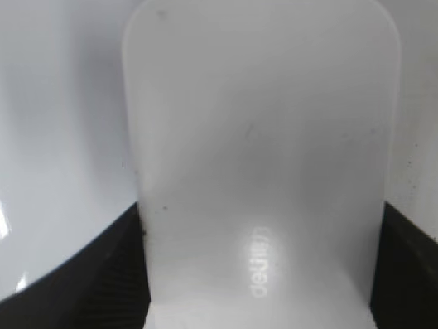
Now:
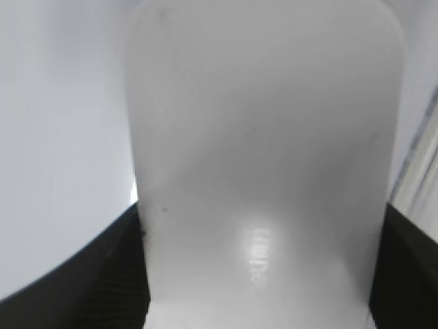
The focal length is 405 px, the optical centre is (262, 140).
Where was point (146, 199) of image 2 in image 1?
moved
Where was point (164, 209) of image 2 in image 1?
moved
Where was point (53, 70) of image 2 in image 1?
out of view
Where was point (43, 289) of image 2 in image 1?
on the gripper
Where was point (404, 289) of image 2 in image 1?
on the gripper
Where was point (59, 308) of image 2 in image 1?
on the gripper
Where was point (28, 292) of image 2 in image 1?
on the gripper
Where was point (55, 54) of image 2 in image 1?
out of view
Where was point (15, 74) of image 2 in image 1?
out of view
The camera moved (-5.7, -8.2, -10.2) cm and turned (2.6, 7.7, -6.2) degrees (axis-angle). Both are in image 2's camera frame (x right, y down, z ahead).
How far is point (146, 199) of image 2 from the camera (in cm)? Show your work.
Same point in image 1: it moved, so can't triangulate
Depth ~ 10.6 cm
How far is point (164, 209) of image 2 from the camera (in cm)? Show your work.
Same point in image 1: it moved, so can't triangulate
Depth ~ 10.7 cm
